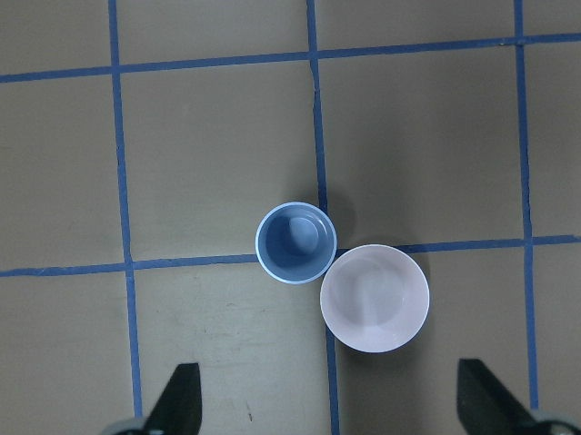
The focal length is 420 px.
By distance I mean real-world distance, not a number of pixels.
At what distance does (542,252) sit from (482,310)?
0.098 m

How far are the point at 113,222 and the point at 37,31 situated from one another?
0.253 metres

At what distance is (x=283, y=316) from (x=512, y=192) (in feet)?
1.018

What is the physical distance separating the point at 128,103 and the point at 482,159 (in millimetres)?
429

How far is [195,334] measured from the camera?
51.4 centimetres

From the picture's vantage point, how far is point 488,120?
49.4cm

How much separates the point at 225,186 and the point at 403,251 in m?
0.228

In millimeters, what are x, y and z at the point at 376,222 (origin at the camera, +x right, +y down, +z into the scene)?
(103, 5, 503)

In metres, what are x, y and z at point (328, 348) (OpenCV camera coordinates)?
(0.046, 0.158, 0.508)

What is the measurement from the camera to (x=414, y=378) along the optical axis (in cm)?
50.3

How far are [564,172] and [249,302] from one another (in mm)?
405

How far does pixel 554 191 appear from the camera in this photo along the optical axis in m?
0.492

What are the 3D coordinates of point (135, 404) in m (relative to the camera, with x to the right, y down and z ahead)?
(-0.191, 0.230, 0.518)

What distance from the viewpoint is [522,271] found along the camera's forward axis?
0.495 metres

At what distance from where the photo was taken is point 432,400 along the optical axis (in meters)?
0.502

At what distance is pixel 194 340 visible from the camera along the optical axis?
51.4 cm

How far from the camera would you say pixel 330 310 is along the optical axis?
49.2 cm

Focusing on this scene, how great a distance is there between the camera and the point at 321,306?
1.566 ft
